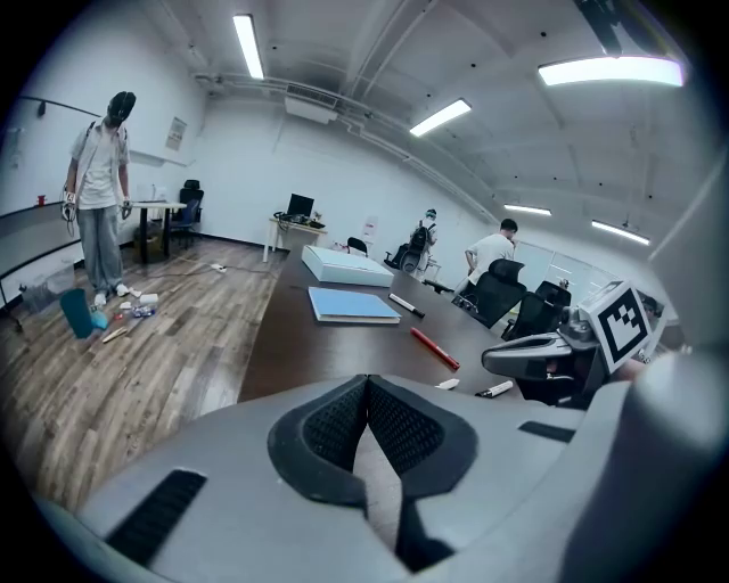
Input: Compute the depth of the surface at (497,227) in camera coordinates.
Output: around 471.1 centimetres
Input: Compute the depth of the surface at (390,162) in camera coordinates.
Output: around 337.6 centimetres
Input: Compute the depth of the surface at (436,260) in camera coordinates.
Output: around 479.8 centimetres
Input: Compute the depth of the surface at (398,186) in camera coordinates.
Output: around 365.3 centimetres
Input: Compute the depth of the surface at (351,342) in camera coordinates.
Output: around 30.8 centimetres
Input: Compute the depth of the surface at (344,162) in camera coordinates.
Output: around 312.6 centimetres
